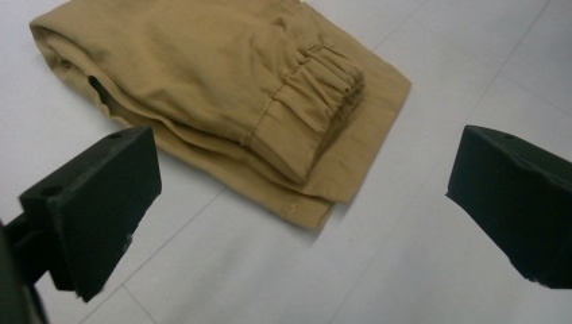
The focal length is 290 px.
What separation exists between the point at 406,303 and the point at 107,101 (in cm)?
21.4

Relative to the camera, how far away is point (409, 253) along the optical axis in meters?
0.170

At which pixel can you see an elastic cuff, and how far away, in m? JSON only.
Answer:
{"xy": [324, 81], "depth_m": 0.173}

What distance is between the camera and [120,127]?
7.45 inches

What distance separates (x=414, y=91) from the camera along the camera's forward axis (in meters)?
0.228

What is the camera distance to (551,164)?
0.066 metres

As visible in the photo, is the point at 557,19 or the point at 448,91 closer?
the point at 448,91

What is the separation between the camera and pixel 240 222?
0.169 metres

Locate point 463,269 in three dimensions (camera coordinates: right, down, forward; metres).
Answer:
(0.104, 0.063, 0.169)

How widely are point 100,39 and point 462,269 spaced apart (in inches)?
10.24

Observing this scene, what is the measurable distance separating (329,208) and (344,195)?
12mm

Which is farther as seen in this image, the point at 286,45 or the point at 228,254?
the point at 286,45

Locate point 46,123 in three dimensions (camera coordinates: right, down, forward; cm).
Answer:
(-15.2, -2.4, 18.5)

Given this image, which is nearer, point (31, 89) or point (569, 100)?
point (31, 89)

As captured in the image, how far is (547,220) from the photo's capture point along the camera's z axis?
0.062m

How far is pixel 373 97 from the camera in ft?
0.688

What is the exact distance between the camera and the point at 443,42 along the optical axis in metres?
0.258

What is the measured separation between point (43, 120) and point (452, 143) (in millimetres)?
276
